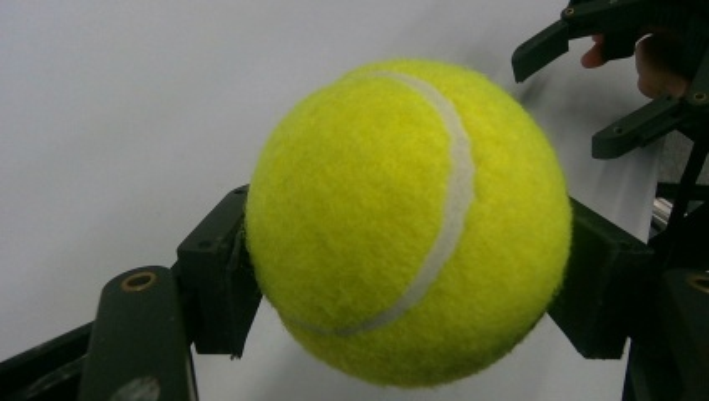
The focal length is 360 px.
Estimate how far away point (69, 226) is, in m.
0.174
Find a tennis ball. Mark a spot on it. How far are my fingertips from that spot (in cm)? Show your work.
Where the fingertips would meet: at (387, 207), depth: about 11.2 cm
Tennis ball: at (410, 211), depth: about 4.3 cm
Forward = object depth - fingertip depth = 4.3 - 11.2 = -6.9 cm
Right of the fingertips: about -0.3 cm
Down from the fingertips: about -0.1 cm
Distance = sqrt(forward^2 + right^2 + down^2) = sqrt((-6.9)^2 + (-0.3)^2 + (-0.1)^2) = 6.9 cm
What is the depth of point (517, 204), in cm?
4.5
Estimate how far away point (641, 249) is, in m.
0.070
